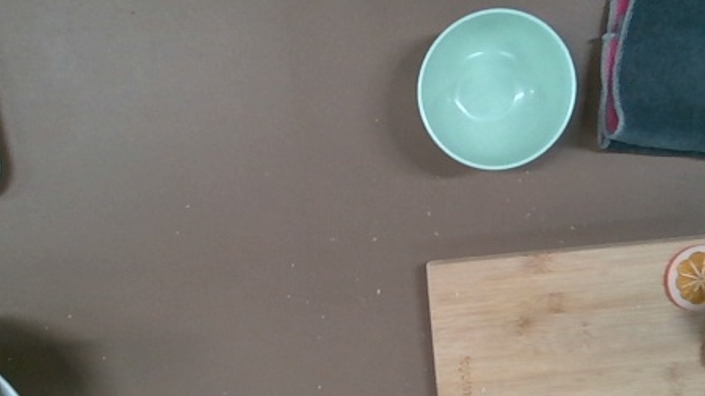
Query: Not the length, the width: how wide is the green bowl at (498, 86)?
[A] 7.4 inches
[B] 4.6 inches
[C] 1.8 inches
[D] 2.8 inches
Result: [B] 4.6 inches
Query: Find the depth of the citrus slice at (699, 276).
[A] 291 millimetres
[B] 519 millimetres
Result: [B] 519 millimetres
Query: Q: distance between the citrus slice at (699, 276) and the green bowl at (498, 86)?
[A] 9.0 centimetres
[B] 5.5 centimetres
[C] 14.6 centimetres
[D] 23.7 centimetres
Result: [D] 23.7 centimetres
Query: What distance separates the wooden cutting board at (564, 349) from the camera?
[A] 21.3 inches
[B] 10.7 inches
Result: [A] 21.3 inches
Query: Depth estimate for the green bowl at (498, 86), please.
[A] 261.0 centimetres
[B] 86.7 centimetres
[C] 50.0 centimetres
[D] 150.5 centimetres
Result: [C] 50.0 centimetres
